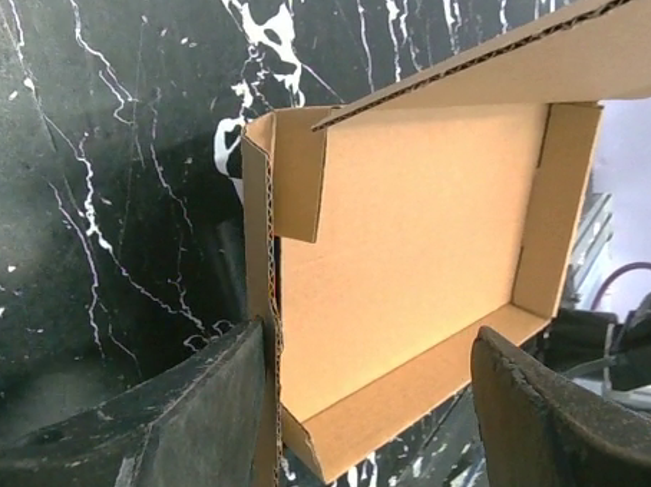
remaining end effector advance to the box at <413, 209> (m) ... 0.10
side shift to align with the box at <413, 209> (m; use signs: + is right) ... +0.02
